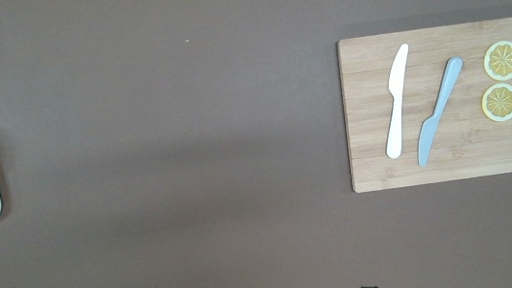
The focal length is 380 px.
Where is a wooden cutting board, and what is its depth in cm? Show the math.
Location: (473, 145)
Opposite edges: (443, 27), (463, 178)
Size in pixels = sqrt((463 - 443)^2 + (178 - 27)^2) = 152 px
Actual size ≈ 23.6 cm
Depth = focal length * actual size / size in pixels = 380 * 23.6 / 152 = 59.0 cm
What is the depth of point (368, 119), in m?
0.577
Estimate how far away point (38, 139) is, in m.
0.592
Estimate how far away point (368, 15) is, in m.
0.570
